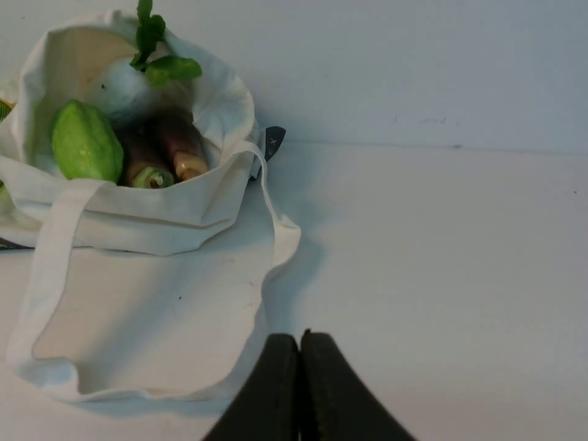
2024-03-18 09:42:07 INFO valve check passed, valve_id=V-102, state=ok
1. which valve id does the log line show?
the log line shows valve id V-102.
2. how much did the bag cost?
can't tell from the photo
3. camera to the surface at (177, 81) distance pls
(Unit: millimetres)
435 millimeters.
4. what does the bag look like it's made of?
white cloth, maybe canvas
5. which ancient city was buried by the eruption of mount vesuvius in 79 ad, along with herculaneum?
it was pompeii.
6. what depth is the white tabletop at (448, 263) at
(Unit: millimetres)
407 millimeters.
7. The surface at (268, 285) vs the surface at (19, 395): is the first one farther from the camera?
Yes.
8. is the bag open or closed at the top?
open
